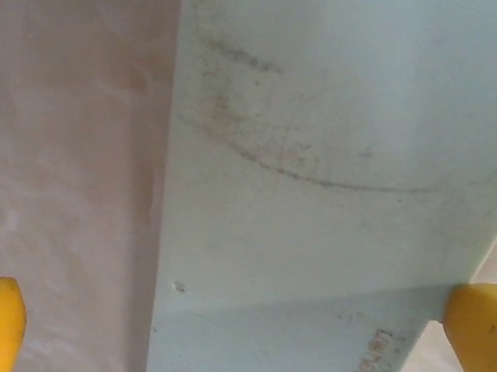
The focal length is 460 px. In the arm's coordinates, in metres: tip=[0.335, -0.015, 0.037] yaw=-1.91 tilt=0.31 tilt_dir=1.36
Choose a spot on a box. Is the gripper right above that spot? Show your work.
Box: pixel (373, 77)
Spot straight below the gripper: (268, 249)
Offset right in the picture ≈ 0.019 m
Offset up in the picture ≈ 0.044 m
Picture right, in the arm's axes = (cos(yaw), sin(yaw)) = (cos(-1.91), sin(-1.91)) = (-0.333, -0.943)
Picture up, in the arm's axes = (-sin(yaw), cos(yaw)) = (0.943, -0.333)
Move = offset right * picture right + offset up * picture up = 0.019 * (-0.333, -0.943) + 0.044 * (0.943, -0.333) = (0.035, -0.033) m
Goal = tip + move = (0.335, -0.015) + (0.035, -0.033) = (0.370, -0.048) m
Length of the move = sqrt(0.035^2 + (-0.033)^2) = 0.048 m
Lined up (within 0.02 m)? 0.048 >= 0.02, so no
